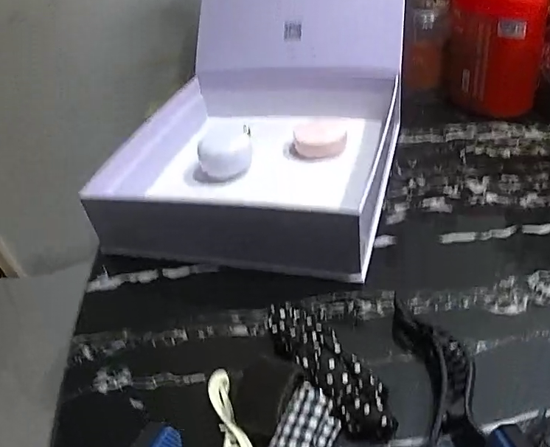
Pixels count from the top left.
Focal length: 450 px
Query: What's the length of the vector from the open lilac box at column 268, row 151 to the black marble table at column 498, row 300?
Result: 10.4 inches.
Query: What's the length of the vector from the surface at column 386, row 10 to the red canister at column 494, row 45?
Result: 4.5 inches.
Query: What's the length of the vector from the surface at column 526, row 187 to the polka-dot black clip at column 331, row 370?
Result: 10.3 inches.
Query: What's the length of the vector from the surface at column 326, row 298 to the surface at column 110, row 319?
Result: 6.3 inches.
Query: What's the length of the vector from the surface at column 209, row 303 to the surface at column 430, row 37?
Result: 14.6 inches.
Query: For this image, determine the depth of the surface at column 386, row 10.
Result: 16.4 inches.
